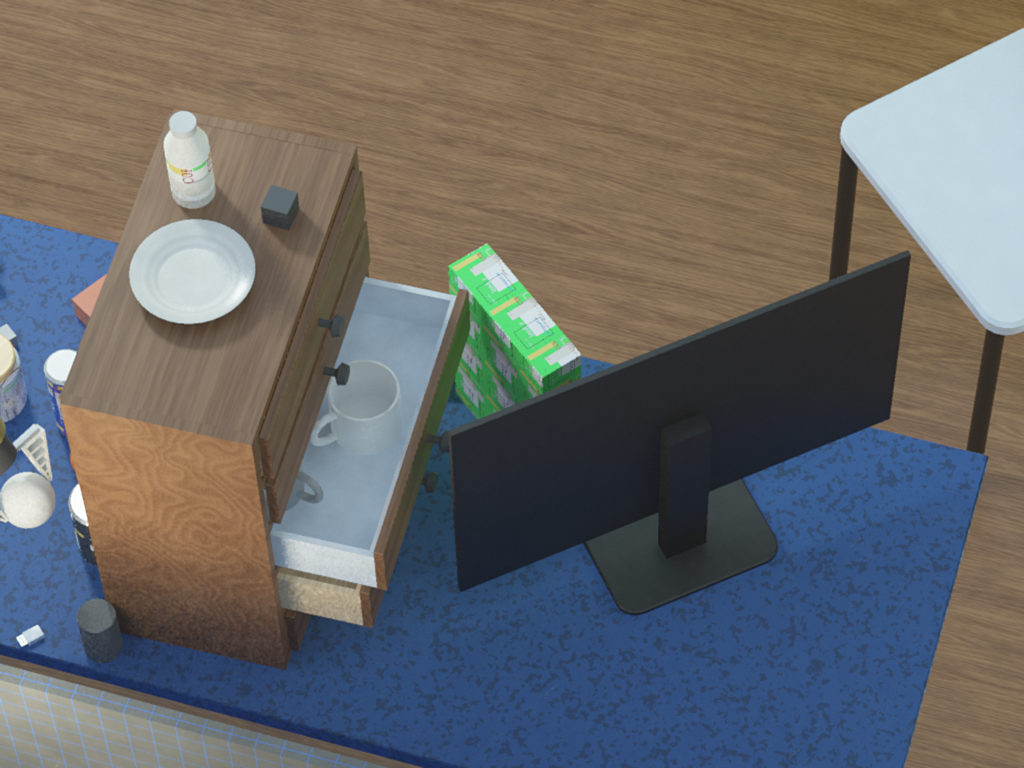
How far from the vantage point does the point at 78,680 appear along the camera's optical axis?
537.7cm

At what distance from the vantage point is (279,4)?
605.5 centimetres

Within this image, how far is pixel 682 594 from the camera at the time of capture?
4.47 meters

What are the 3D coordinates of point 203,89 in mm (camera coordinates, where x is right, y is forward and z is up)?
(-508, 5963, 485)

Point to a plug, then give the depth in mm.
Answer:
[30, 636], 4459 mm

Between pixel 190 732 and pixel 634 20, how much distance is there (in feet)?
7.38

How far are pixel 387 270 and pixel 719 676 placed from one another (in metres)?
1.51

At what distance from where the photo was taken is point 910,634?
4.45 meters

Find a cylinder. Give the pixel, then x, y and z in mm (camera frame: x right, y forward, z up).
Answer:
[99,631], at (-499, 4380, -300)

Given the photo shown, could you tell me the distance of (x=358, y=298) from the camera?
14.519ft

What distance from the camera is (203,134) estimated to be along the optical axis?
13.436ft

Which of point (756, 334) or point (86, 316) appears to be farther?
point (86, 316)

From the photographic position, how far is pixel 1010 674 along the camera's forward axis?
5352 millimetres

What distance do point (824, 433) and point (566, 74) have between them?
1.62 m

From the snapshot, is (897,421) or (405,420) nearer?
(405,420)

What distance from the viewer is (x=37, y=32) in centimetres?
603.3

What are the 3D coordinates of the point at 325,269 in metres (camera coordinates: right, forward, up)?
(-0.213, 4.135, 0.131)

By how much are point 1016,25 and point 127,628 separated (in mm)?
2216

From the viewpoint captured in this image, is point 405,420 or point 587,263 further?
point 587,263
